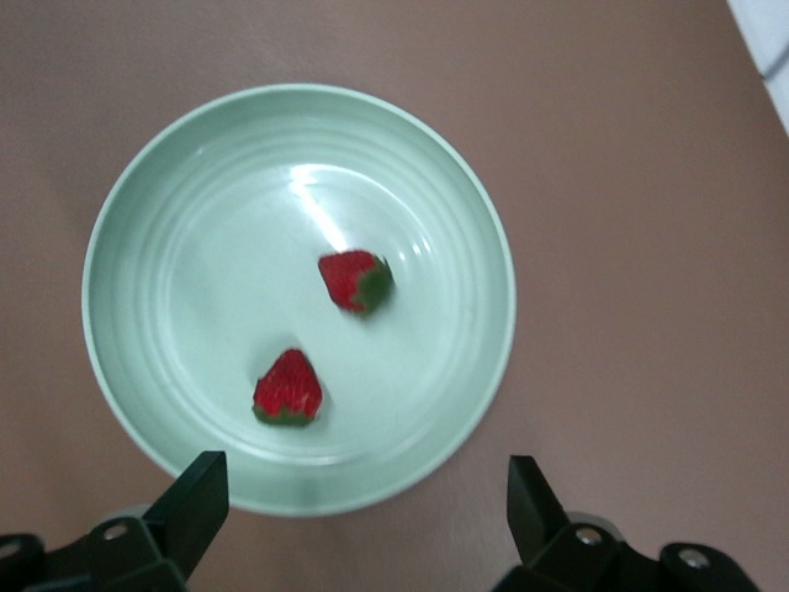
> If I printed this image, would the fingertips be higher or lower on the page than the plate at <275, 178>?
lower
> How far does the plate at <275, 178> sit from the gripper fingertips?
15 centimetres
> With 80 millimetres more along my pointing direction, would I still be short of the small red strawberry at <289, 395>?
no
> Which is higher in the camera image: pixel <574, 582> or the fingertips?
the fingertips
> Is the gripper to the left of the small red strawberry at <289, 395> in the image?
no
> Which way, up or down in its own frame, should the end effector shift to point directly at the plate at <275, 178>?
up
